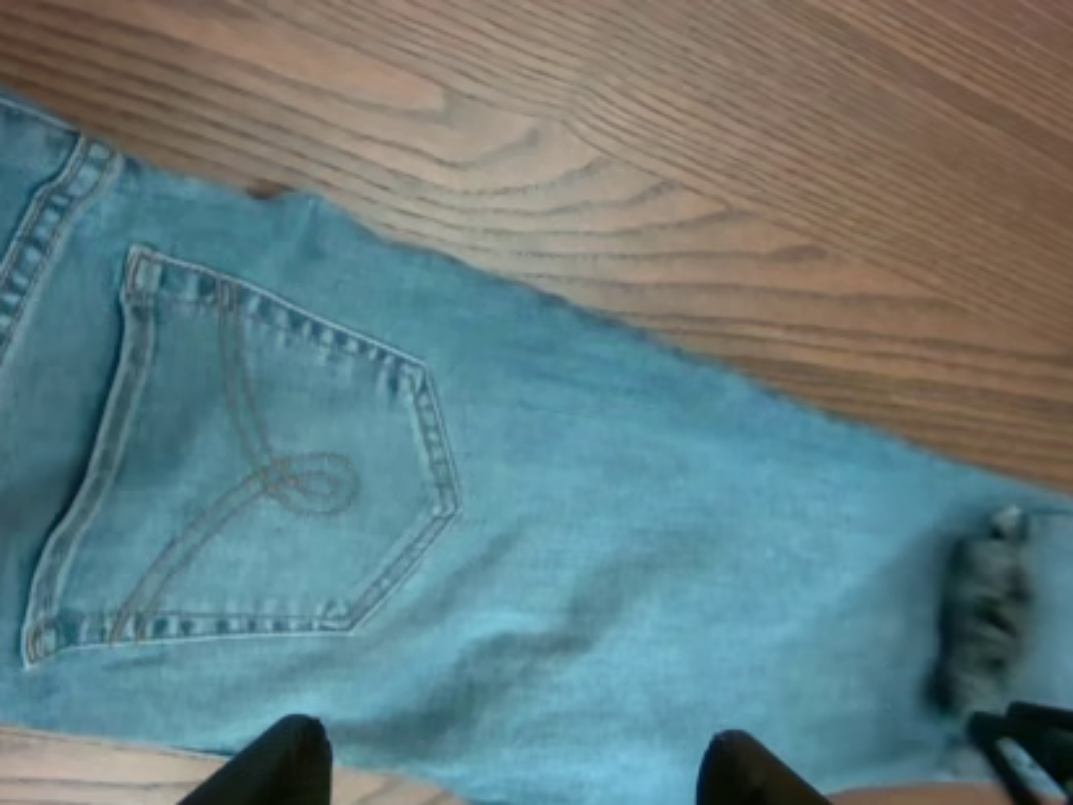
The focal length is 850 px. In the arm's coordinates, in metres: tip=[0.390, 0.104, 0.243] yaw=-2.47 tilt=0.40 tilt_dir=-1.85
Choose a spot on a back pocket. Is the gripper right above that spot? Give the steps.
Back pocket: at (266, 502)
Spot straight below the gripper: (308, 414)
Offset right in the image ≈ -0.017 m
Offset up in the image ≈ -0.033 m
Image right, in the arm's axes = (cos(yaw), sin(yaw)) = (cos(-2.47), sin(-2.47)) = (-0.783, -0.622)
Image up, in the arm's axes = (-sin(yaw), cos(yaw)) = (0.622, -0.783)
Move = offset right × image right + offset up × image up = -0.017 × (-0.783, -0.622) + (-0.033) × (0.622, -0.783) = (-0.007, 0.036) m
Goal = tip + move = (0.390, 0.104) + (-0.007, 0.036) = (0.383, 0.140) m
Distance to move = √((-0.007)² + 0.036²) = 0.037 m
Lined up (within 0.02 m)? 0.037 ≥ 0.02, so no
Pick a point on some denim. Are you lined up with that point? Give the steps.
Denim: at (167, 471)
Spot straight below the gripper: (308, 414)
Offset right in the image ≈ -0.049 m
Offset up in the image ≈ -0.017 m
Image right, in the arm's axes = (cos(yaw), sin(yaw)) = (cos(-2.47), sin(-2.47)) = (-0.783, -0.622)
Image up, in the arm's axes = (-sin(yaw), cos(yaw)) = (0.622, -0.783)
Move = offset right × image right + offset up × image up = -0.049 × (-0.783, -0.622) + (-0.017) × (0.622, -0.783) = (0.028, 0.044) m
Goal = tip + move = (0.390, 0.104) + (0.028, 0.044) = (0.418, 0.148) m
Distance to move = √(0.028² + 0.044²) = 0.052 m
Lined up (within 0.02 m)? 0.052 ≥ 0.02, so no
